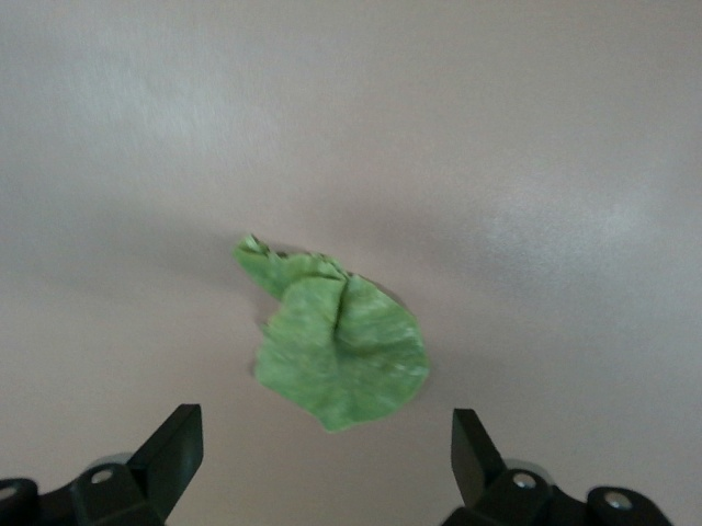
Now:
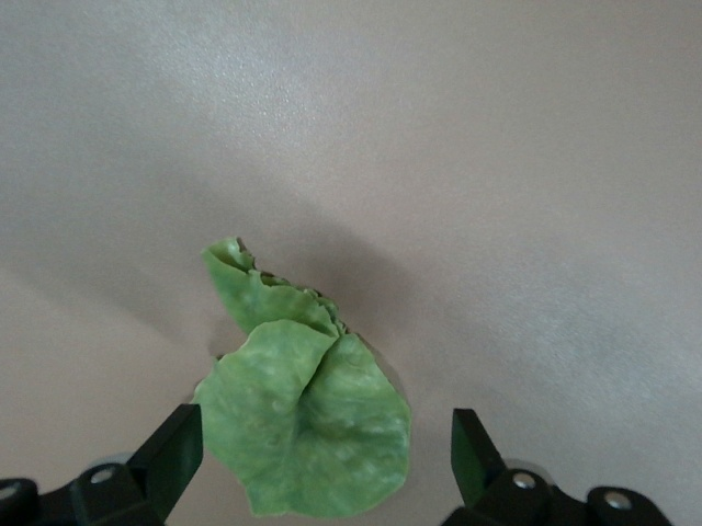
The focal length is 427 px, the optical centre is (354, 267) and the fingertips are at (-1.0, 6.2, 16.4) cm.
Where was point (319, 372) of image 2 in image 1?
[340, 310]
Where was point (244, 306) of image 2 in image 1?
[271, 280]
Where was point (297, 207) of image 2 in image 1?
[287, 198]
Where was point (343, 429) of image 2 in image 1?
[371, 346]
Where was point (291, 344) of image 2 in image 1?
[314, 294]
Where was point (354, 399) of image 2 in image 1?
[371, 321]
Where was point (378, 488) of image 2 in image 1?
[411, 380]
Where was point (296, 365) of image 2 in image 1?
[323, 308]
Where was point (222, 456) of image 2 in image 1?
[290, 394]
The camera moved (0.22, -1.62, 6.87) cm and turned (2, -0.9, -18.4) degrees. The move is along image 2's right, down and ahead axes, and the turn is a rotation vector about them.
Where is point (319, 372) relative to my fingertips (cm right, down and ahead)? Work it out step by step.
Same point in image 1: (340, 310)
Lens distortion: small
Without the rotation = (340, 310) rotated by (-2, 0.9, 18.4) degrees = (331, 319)
Shift in y = 319 − 372 = -53 px
Pixels from centre = 319 − 267 = 52 px
Depth = (focal length × move down − pixels from centre × move ahead) ÷ shift = (427 × (-1.62) − 52 × 6.87) ÷ (-53) = (-691.74 − 357.24) ÷ (-53) = -1048.98 ÷ (-53) = 19.8 cm
Right of the camera = (x − centre x) × depth ÷ focal length = (319 − 354) × 19.8 ÷ 427 = -1.6 cm
Down from the camera = (y − centre y) × depth ÷ focal length = (372 − 267) × 19.8 ÷ 427 = 4.9 cm
From the fingertips = (right, down, depth) − fingertips = (-1.6, 4.9, 19.8) − (-1.0, 6.2, 16.4) = (-0.6, -1.3, 3.4) cm
Between the fingers? no
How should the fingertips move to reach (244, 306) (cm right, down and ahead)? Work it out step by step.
Same point in image 1: (271, 280)
Lens distortion: small
Without the rotation = (271, 280) rotated by (-2, 0.9, 18.4) degrees = (276, 269)
Shift in y = 269 − 306 = -37 px
Pixels from centre = 269 − 267 = 2 px
Depth = (focal length × move down − pixels from centre × move ahead) ÷ shift = (427 × (-1.62) − 2 × 6.87) ÷ (-37) = (-691.74 − 13.74) ÷ (-37) = -705.48 ÷ (-37) = 19.1 cm
Right of the camera = (x − centre x) × depth ÷ focal length = (244 − 354) × 19.1 ÷ 427 = -4.9 cm
Down from the camera = (y − centre y) × depth ÷ focal length = (306 − 267) × 19.1 ÷ 427 = 1.7 cm
From the fingertips = (right, down, depth) − fingertips = (-4.9, 1.7, 19.1) − (-1.0, 6.2, 16.4) = (-3.9, -4.5, 2.7) cm
Between the fingers? no
